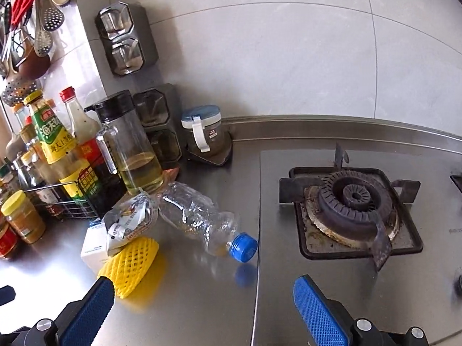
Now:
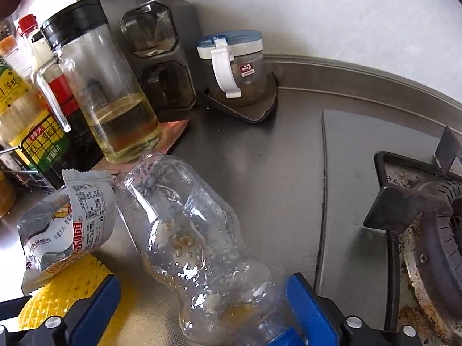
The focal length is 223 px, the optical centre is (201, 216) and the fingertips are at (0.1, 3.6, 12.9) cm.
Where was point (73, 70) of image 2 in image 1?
[115, 136]
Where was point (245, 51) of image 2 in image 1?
[211, 122]
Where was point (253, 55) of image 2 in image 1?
[216, 123]
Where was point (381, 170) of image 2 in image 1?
[292, 177]
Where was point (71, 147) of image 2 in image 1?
[102, 186]
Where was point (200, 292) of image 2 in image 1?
[207, 226]
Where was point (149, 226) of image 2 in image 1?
[180, 211]
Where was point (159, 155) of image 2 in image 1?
[176, 183]
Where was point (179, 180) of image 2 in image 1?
[189, 192]
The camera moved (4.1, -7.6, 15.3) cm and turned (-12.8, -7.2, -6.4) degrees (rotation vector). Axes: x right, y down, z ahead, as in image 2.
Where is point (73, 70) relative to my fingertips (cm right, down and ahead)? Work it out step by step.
In image 1: (115, 136)
Lens distortion: too large to triangulate
Depth ≈ 15.1 cm
Right of the camera ≈ -12.2 cm
Down from the camera ≈ -13.9 cm
Offset = (right, down, depth) - fingertips = (-12.2, -13.9, 15.1) - (0.1, 3.6, 12.9) = (-12.3, -17.5, 2.2) cm
Would the fingertips close on that exact spot? no
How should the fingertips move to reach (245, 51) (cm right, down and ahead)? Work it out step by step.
In image 1: (211, 122)
Lens distortion: too large to triangulate
Depth ≈ 19.8 cm
Right of the camera ≈ 5.0 cm
Down from the camera ≈ -18.7 cm
Offset = (right, down, depth) - fingertips = (5.0, -18.7, 19.8) - (0.1, 3.6, 12.9) = (4.9, -22.3, 6.9) cm
Would the fingertips close on that exact spot? no
